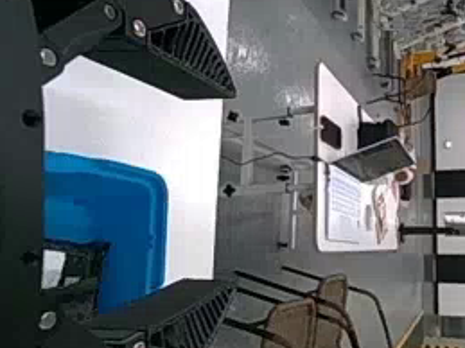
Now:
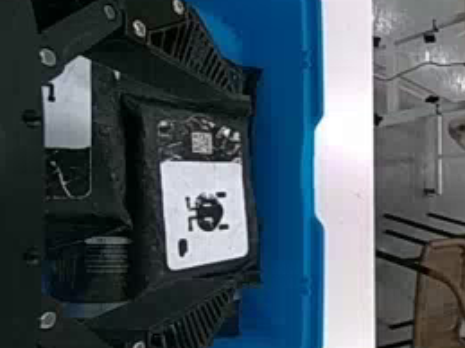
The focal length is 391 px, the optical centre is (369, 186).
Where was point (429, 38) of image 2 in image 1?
[284, 122]
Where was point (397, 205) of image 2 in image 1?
[251, 262]
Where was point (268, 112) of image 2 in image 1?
[112, 281]
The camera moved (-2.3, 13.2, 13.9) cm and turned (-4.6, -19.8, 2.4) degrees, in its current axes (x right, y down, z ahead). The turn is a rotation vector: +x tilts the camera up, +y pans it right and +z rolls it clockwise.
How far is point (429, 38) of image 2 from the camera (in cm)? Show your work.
Match in image 1: (284, 122)
Lens distortion: small
With the camera's turn undone = (284, 122) rotated by (4.6, 19.8, -2.4) degrees = (417, 91)
Disparity in y = 91 - 38 = 53 px
Pixels from centre = 91 - 186 = -95 px
Depth = (focal length × move down - pixels from centre × move ahead) / disparity = (391 × 13.2 - (-95) × 13.9) / 53 = (5161.2 - (-1320.5)) / 53 = 6481.7 / 53 = 122.3 cm
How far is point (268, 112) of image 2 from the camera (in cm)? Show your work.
Match in image 1: (112, 281)
Lens distortion: small
With the camera's turn undone = (112, 281) rotated by (4.6, 19.8, -2.4) degrees = (280, 244)
Disparity in y = 244 - 112 = 132 px
Pixels from centre = 244 - 186 = 58 px
Depth = (focal length × move down - pixels from centre × move ahead) / disparity = (391 × 13.2 - 58 × 13.9) / 132 = (5161.2 - 806.2) / 132 = 4355 / 132 = 33.0 cm
